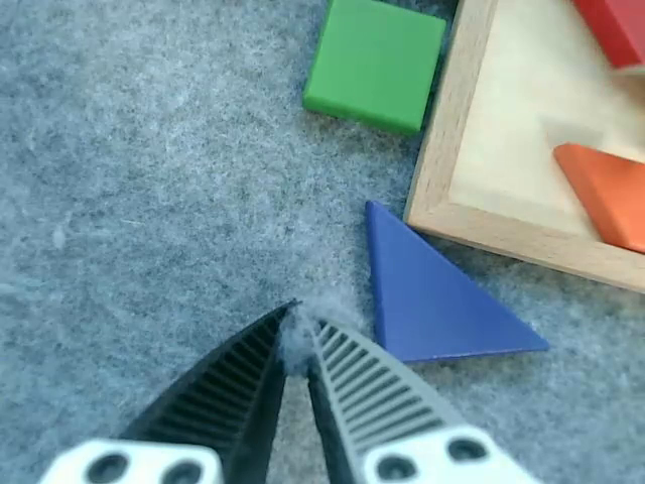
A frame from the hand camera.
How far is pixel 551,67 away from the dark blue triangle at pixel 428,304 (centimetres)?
8.3 cm
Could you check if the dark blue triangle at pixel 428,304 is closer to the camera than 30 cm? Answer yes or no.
yes
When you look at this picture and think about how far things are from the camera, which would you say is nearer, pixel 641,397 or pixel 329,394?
pixel 329,394
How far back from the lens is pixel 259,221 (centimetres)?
13.6 cm
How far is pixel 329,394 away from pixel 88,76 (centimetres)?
11.8 cm
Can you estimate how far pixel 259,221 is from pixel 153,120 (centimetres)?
4.4 cm
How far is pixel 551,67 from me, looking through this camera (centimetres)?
14.0 cm
